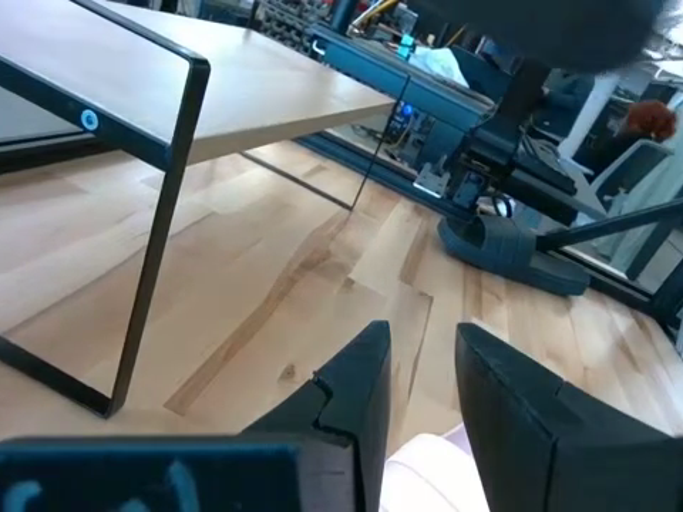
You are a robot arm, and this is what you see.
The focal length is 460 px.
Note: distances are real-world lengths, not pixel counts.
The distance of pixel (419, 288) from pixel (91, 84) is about 35 cm.
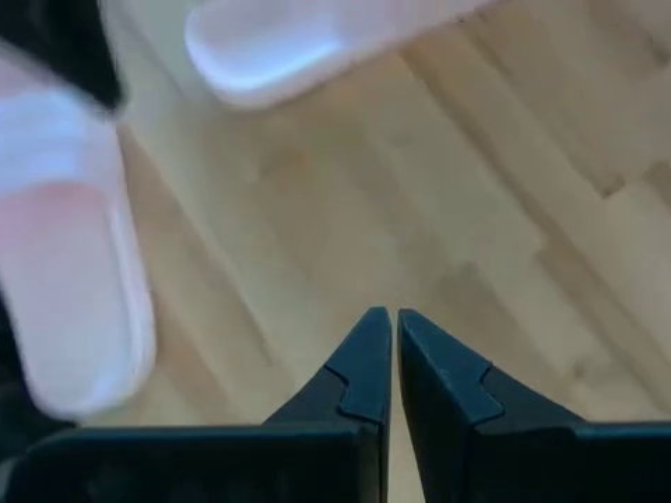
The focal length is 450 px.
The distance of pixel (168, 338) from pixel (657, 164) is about 33 cm.
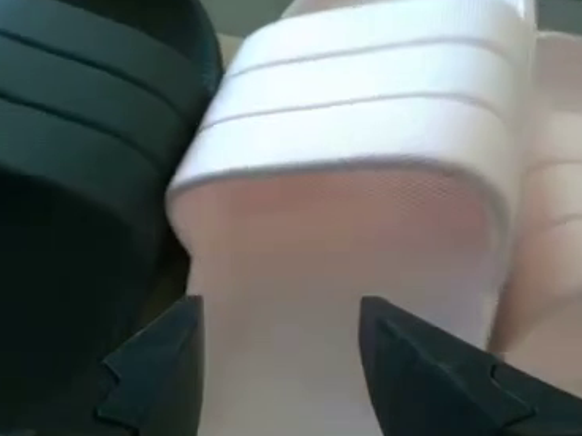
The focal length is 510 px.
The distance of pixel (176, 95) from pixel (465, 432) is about 13 cm.
